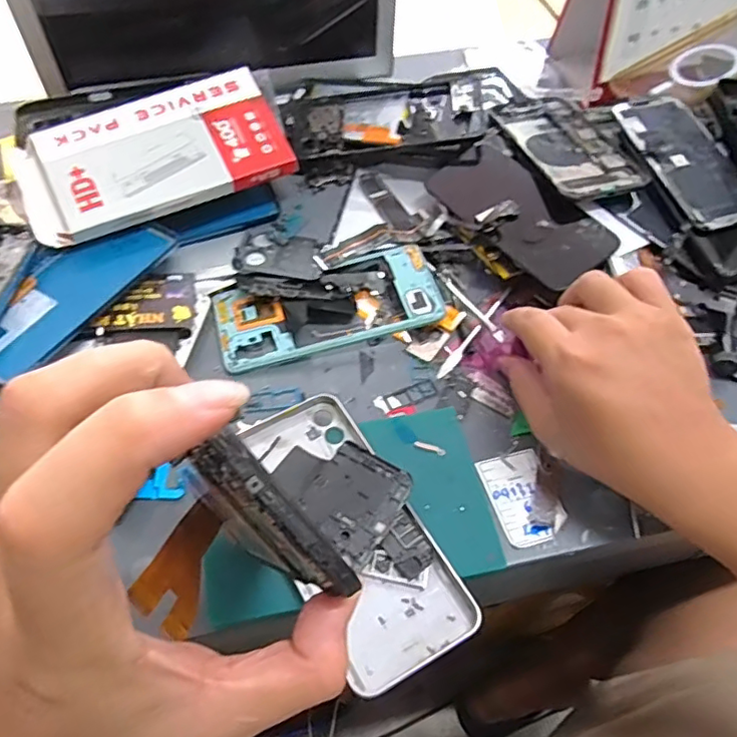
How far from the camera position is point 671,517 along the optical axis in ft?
1.021

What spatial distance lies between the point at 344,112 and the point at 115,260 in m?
0.240

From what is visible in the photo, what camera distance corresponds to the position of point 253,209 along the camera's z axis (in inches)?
18.82

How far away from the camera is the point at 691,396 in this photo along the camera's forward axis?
311 millimetres

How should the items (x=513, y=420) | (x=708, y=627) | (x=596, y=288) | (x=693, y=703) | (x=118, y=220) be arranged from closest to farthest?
1. (x=596, y=288)
2. (x=513, y=420)
3. (x=118, y=220)
4. (x=693, y=703)
5. (x=708, y=627)

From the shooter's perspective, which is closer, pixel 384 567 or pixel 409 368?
pixel 384 567

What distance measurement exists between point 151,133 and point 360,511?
32.7 centimetres

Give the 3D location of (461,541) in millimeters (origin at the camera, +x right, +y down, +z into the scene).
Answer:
(53, 99, 325)

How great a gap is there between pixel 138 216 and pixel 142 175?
2.9cm

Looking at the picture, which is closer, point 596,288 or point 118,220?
point 596,288

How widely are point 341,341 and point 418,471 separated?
0.119 meters

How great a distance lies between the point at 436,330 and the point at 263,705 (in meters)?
0.305

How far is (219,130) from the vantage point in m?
0.461

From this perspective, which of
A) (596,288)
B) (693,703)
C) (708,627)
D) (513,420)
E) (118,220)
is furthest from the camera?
(708,627)

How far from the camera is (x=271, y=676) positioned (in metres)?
0.172

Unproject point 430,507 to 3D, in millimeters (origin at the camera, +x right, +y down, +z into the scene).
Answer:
(36, 82, 335)

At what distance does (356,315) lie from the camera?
0.438 metres

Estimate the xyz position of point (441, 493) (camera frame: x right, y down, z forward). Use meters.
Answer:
(0.043, 0.074, 0.337)

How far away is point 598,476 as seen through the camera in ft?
1.089

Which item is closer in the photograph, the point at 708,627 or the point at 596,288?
the point at 596,288

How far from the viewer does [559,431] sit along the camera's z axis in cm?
34.0

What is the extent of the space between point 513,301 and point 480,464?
142 millimetres

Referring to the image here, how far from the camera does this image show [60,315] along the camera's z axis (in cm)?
39.1
